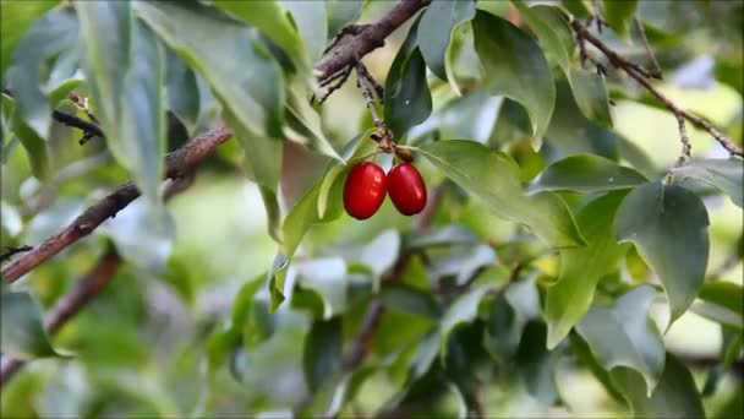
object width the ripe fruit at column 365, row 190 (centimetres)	1.2
